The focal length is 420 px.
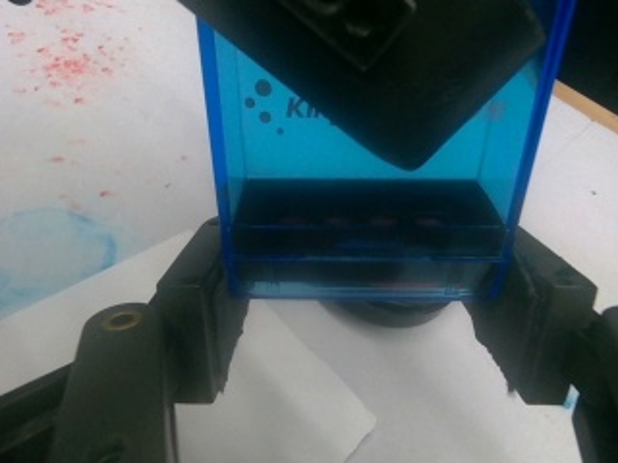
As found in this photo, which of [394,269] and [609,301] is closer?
[394,269]

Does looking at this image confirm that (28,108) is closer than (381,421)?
No

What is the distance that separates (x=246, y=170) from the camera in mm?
75

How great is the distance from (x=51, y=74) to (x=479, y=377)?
0.26m

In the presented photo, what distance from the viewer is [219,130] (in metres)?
0.07

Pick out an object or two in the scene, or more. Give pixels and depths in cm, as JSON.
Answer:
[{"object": "white paper slip", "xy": [300, 396], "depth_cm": 14.3}, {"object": "stamp", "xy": [367, 174], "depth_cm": 7.4}]

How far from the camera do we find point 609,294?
0.686ft

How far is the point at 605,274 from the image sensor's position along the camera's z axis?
218 millimetres

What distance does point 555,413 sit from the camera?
0.521ft

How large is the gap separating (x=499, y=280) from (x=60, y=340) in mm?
134

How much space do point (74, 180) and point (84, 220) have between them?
0.078 feet

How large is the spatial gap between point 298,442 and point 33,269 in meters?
0.11

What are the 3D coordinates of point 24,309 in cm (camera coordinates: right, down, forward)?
(-9.5, 2.6, 14.3)

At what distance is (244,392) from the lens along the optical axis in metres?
0.14

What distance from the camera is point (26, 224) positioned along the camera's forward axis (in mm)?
164

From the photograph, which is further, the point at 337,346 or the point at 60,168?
the point at 60,168

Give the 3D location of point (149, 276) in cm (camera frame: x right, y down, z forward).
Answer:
(-6.0, 1.7, 16.0)

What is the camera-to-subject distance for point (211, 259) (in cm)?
7.8
